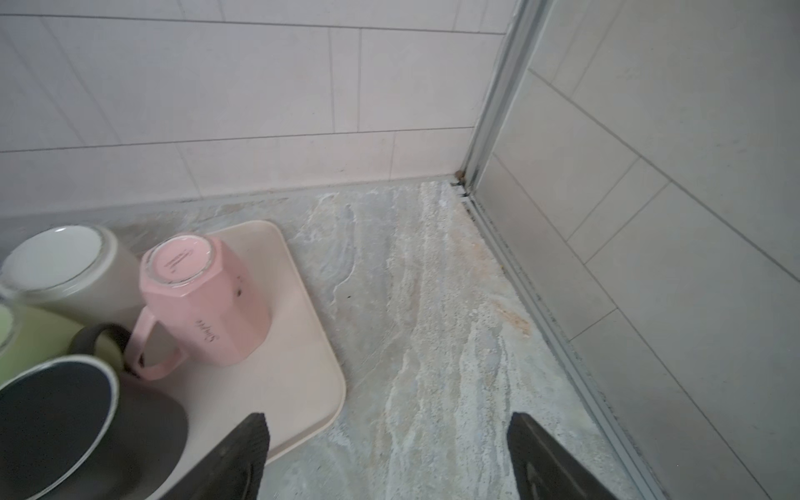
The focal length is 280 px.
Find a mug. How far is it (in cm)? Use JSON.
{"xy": [201, 294], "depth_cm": 22.0}
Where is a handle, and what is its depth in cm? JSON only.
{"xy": [154, 372], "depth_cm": 25.7}
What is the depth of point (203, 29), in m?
0.306
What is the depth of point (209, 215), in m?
0.406
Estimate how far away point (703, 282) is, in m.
0.242
